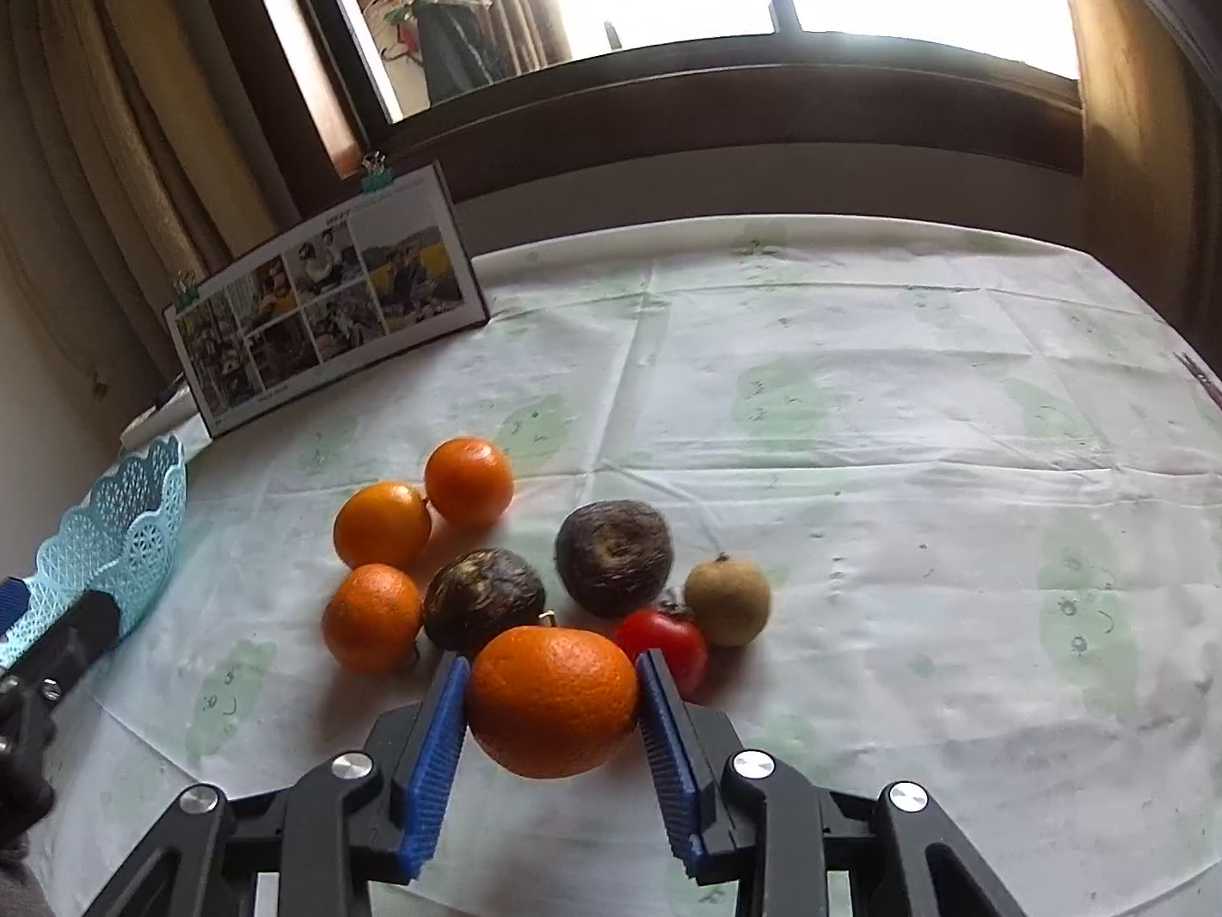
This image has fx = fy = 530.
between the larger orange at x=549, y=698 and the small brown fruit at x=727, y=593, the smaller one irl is the small brown fruit.
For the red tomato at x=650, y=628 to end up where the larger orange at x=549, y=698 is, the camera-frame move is 1.1 in to the left, 0.3 in down and 1.5 in back.
